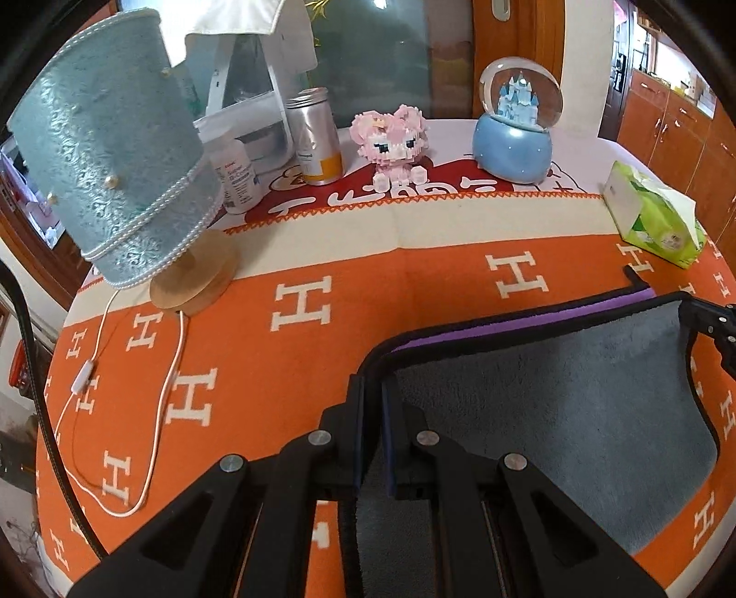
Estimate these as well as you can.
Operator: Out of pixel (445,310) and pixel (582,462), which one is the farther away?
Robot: Pixel (445,310)
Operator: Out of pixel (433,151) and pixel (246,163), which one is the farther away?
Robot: Pixel (433,151)
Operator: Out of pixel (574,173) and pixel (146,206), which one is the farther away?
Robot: Pixel (574,173)
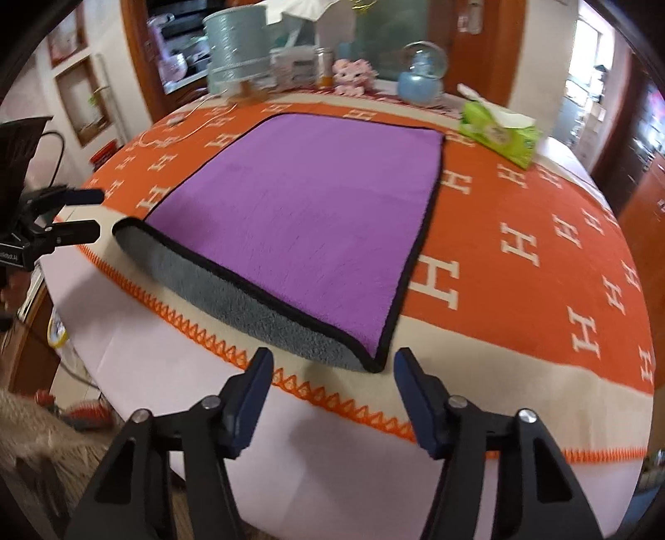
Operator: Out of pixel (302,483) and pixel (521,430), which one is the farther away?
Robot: Pixel (302,483)
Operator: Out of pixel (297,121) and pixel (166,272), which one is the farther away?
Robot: Pixel (297,121)
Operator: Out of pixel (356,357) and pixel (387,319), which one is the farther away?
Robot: Pixel (387,319)
